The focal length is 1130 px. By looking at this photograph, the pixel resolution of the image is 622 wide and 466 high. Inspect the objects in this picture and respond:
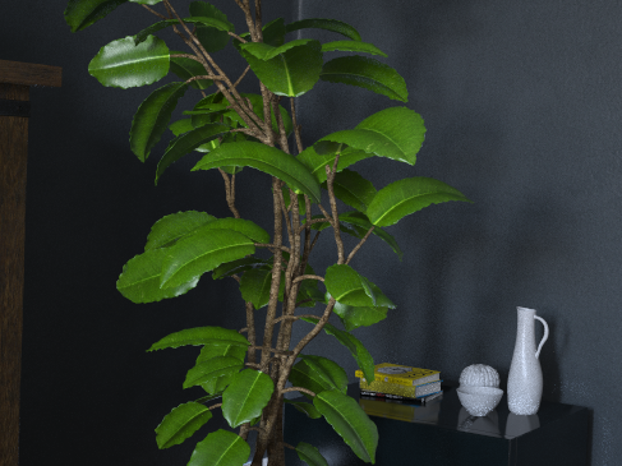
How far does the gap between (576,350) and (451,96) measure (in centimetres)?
81

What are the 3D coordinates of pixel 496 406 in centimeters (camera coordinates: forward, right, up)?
(280, 46, -43)

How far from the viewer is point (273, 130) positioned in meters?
2.30

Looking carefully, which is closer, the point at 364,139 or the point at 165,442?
the point at 364,139

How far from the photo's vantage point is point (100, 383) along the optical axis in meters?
3.02

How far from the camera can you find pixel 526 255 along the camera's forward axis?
10.2 feet

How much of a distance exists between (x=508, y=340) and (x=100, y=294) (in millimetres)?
1111

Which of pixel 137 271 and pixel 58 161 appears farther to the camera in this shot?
pixel 58 161

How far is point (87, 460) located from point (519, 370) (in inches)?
44.4

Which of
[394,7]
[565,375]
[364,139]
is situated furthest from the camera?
[394,7]

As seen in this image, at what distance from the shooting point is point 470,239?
321 cm

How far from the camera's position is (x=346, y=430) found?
211 centimetres

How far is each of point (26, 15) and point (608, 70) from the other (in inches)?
58.0

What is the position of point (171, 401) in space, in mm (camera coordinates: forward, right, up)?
(3231, -382, -467)

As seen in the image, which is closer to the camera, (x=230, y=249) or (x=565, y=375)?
(x=230, y=249)

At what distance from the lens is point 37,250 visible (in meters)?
2.82

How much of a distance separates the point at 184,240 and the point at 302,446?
539mm

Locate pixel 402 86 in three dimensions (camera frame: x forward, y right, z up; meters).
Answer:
(2.34, 0.19, 0.31)

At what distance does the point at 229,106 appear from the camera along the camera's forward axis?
2.33m

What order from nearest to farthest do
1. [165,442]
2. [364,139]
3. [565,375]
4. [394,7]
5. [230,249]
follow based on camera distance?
[364,139]
[230,249]
[165,442]
[565,375]
[394,7]

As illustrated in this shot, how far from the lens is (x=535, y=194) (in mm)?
3083

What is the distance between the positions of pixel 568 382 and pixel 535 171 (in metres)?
0.58

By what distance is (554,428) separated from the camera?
2.77m
